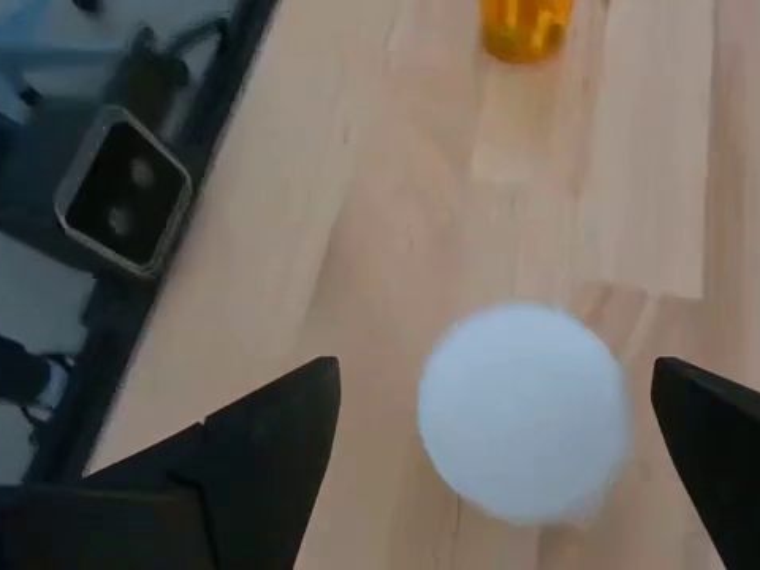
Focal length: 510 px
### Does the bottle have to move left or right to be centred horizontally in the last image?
Left

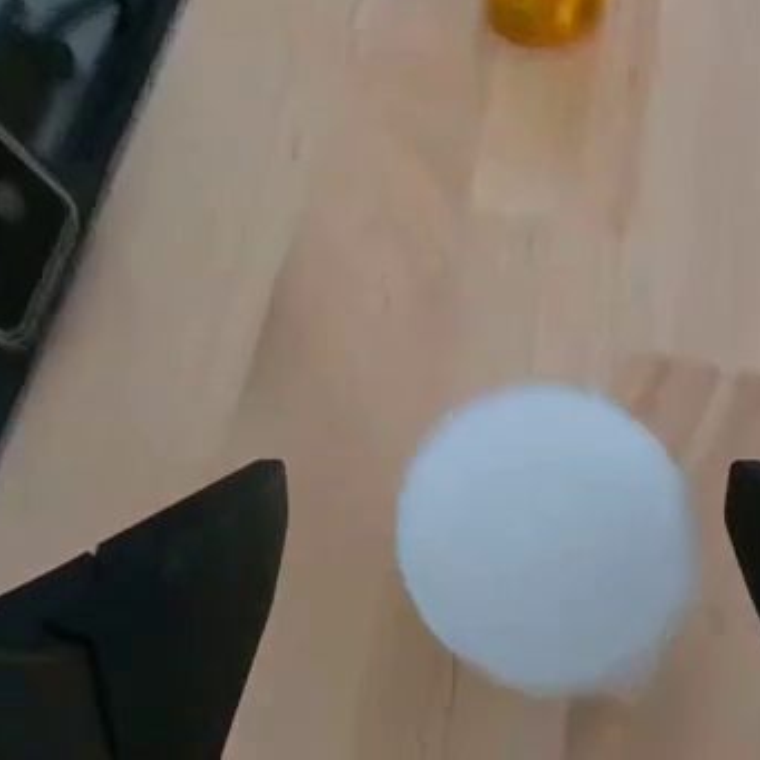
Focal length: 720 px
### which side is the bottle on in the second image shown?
Right

